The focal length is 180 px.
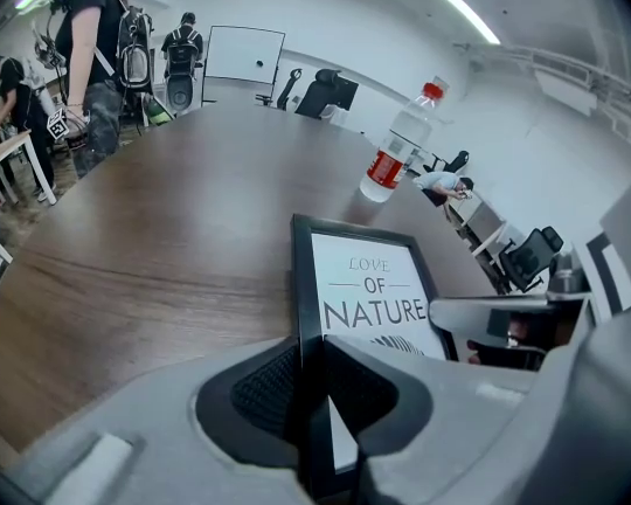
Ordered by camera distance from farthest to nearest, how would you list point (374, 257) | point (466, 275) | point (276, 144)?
point (276, 144)
point (466, 275)
point (374, 257)

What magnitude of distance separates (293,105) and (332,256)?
3431mm

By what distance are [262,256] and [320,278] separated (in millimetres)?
65

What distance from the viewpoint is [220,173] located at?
0.764 feet

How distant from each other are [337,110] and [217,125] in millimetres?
2521

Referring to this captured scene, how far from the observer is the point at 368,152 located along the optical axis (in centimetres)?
61.4

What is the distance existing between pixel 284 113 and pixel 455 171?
386.1 cm

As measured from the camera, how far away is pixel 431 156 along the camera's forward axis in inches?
133.57

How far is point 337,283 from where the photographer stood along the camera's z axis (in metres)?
0.138

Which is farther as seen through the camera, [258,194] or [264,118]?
[264,118]

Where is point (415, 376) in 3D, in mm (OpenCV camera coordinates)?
(40, 49, 56)

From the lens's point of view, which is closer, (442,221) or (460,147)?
(442,221)

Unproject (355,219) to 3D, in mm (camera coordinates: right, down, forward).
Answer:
(61, -51, 262)

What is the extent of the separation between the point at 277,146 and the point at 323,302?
1.251 ft

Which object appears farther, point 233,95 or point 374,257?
point 233,95

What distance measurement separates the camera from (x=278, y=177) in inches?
10.73

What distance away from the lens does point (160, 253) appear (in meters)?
0.130

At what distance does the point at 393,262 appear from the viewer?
161 mm

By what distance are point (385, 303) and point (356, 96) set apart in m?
4.032

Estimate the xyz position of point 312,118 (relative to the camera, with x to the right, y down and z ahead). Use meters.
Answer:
(-0.013, -0.713, 0.805)

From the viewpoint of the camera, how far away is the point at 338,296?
134 mm

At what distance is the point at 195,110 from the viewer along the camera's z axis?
44.8cm

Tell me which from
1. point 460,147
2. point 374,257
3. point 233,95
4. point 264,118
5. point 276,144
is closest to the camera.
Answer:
point 374,257
